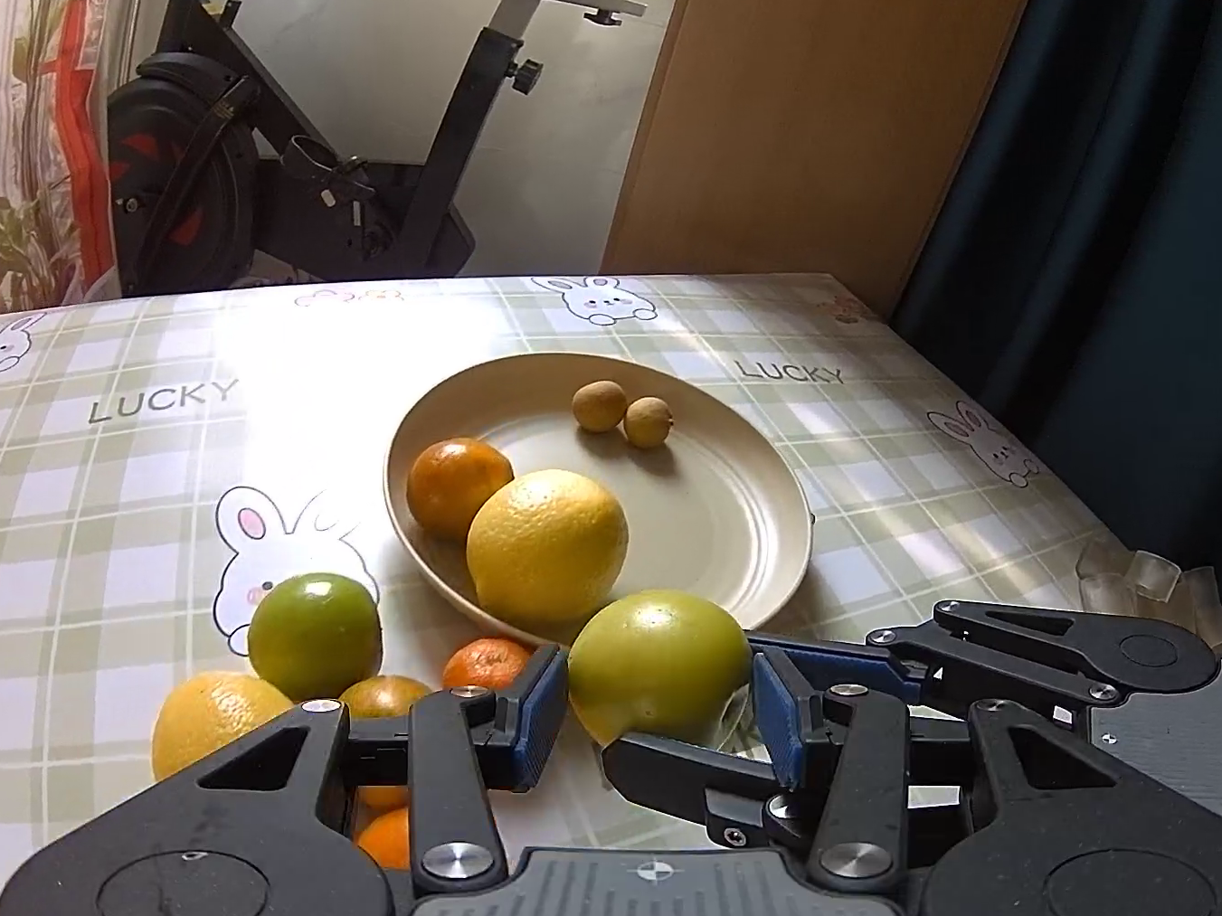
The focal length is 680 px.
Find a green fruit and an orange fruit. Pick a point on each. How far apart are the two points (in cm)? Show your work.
Green fruit: pixel (316, 639), depth ≈ 18.9 cm
Orange fruit: pixel (456, 476), depth ≈ 25.3 cm
Gap in the image plane ≈ 6.0 cm
Depth gap = 25.3 - 18.9 = 6.4 cm
Straight-line distance = sqrt(gap in the image plane^2 + depth gap^2) = sqrt(6.0^2 + 6.4^2) = 8.8 cm
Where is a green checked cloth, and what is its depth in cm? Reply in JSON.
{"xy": [105, 431], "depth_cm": 26.3}
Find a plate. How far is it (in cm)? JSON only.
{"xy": [717, 513], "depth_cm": 33.2}
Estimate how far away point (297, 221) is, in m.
0.941
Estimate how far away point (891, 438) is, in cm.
43.9
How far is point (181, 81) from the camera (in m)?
0.725
